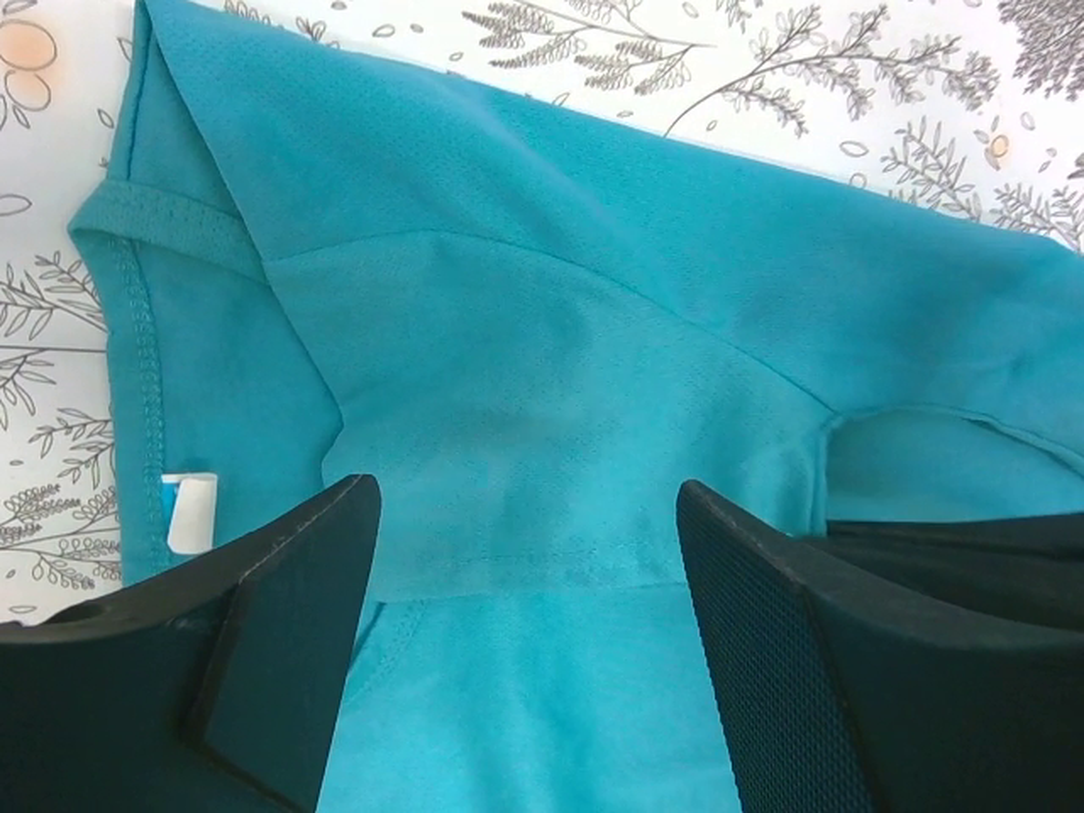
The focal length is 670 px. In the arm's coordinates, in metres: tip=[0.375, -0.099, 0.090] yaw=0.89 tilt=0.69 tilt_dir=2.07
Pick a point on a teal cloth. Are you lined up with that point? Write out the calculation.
Teal cloth: at (529, 312)
Spot straight below the gripper: (466, 426)
Offset right in the image ≈ 0.019 m
Offset up in the image ≈ 0.034 m
Image right, in the arm's axes = (cos(yaw), sin(yaw)) = (cos(0.89), sin(0.89)) = (0.629, 0.777)
Image up, in the arm's axes = (-sin(yaw), cos(yaw)) = (-0.777, 0.629)
Move = offset right * image right + offset up * image up = 0.019 * (0.629, 0.777) + 0.034 * (-0.777, 0.629) = (-0.014, 0.036) m
New position = tip + move = (0.375, -0.099) + (-0.014, 0.036) = (0.361, -0.063) m
Length of the move = sqrt((-0.014)^2 + 0.036^2) = 0.039 m
Lined up (within 0.02 m)? 0.039 >= 0.02, so no
